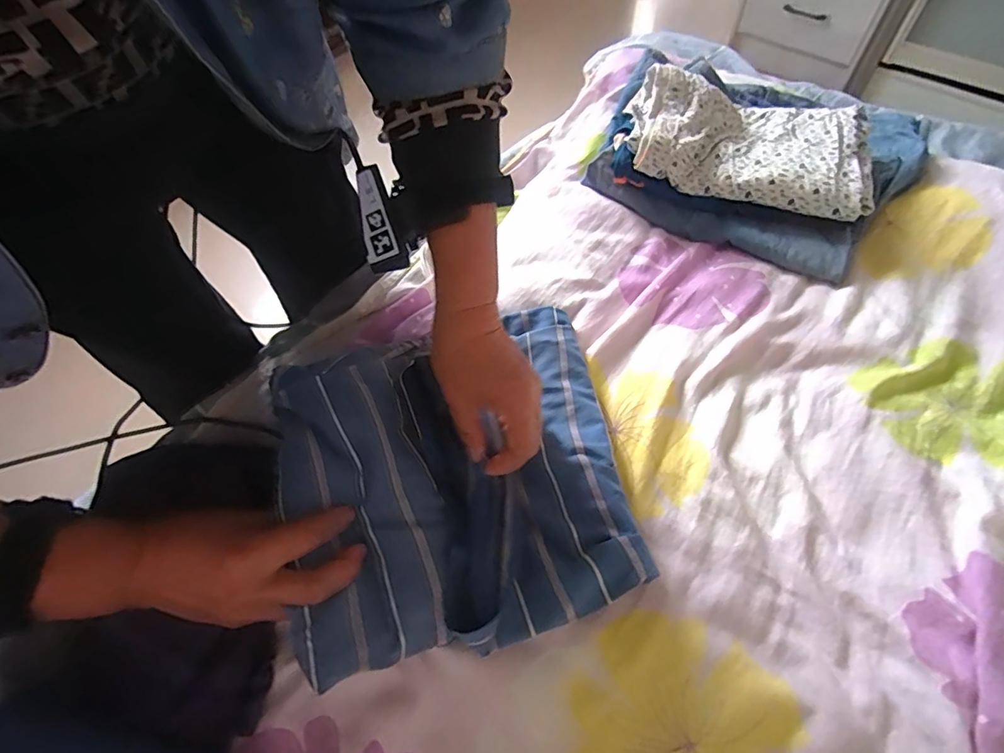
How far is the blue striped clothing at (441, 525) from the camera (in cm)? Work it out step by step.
Opposite edges: (289, 639), (649, 551)
Actual size ≈ 29.1 cm
Size in the image = sqrt((649 - 289)^2 + (639 - 551)^2) = 371 px
Focal length ≈ 490 px
Depth = focal length * actual size / size in the image = 490 * 29.1 / 371 = 38.4 cm
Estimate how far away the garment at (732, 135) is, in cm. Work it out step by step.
Opposite edges: (623, 109), (872, 166)
Actual size ≈ 28.8 cm
Size in the image = sqrt((872 - 623)^2 + (166 - 109)^2) = 255 px
Depth = focal length * actual size / size in the image = 490 * 28.8 / 255 = 55.3 cm
